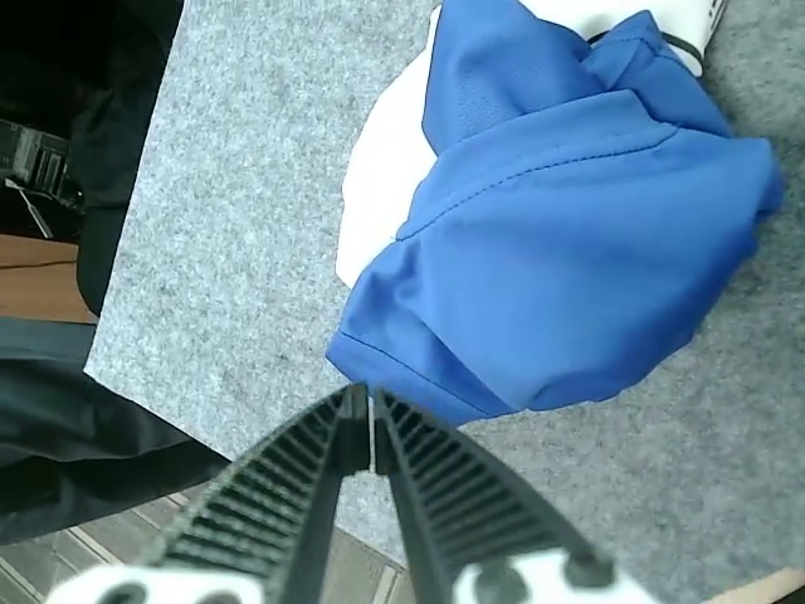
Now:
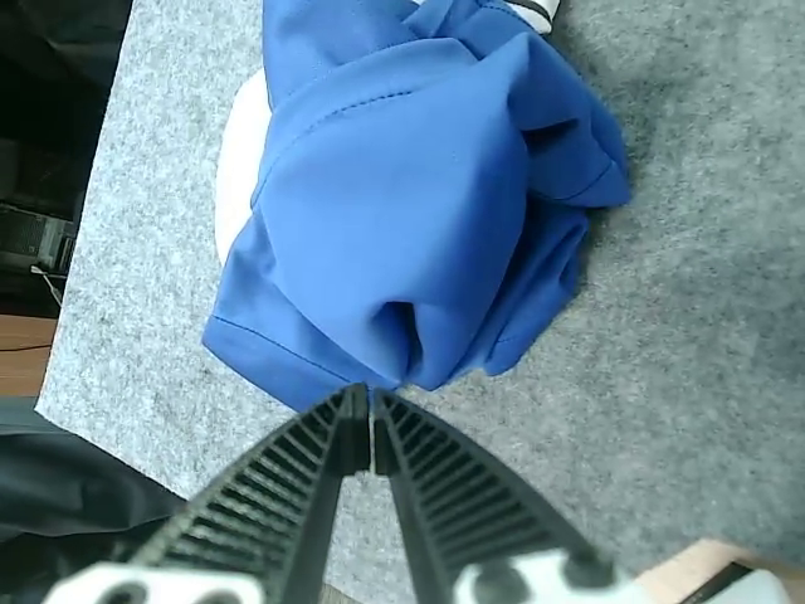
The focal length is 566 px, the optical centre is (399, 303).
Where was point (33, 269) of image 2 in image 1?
[7, 183]
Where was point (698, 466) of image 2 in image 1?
[789, 506]
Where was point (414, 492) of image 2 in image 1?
on the gripper
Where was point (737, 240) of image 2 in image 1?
out of view
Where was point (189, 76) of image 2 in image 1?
[270, 42]
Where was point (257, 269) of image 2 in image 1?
[392, 292]
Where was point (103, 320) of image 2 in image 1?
[164, 289]
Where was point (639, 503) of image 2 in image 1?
[729, 531]
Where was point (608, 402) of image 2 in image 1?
[707, 438]
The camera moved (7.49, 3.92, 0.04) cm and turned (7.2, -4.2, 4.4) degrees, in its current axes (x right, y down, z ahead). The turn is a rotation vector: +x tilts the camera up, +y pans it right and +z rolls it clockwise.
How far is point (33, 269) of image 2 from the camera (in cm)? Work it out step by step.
In image 1: (7, 183)
Lens distortion: small
Without the rotation = (7, 183) rotated by (-7.2, 4.2, -4.4) degrees = (66, 286)
Shift in x = 66 − 33 = 33 px
Pixels from centre = 66 − 399 = -333 px
Depth = (focal length × move right − pixels from centre × move ahead) ÷ shift = (566 × 7.49 − (-333) × 0.04) ÷ 33 = (4239.34 − (-13.32)) ÷ 33 = 4252.66 ÷ 33 = 128.9 cm
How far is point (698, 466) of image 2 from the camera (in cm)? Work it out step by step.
In image 1: (789, 506)
Lens distortion: small
Without the rotation = (789, 506) rotated by (-7.2, 4.2, -4.4) degrees = (897, 569)
Shift in x = 897 − 698 = 199 px
Pixels from centre = 897 − 399 = 498 px
Depth = (focal length × move right − pixels from centre × move ahead) ÷ shift = (566 × 7.49 − 498 × 0.04) ÷ 199 = (4239.34 − 19.92) ÷ 199 = 4219.42 ÷ 199 = 21.2 cm
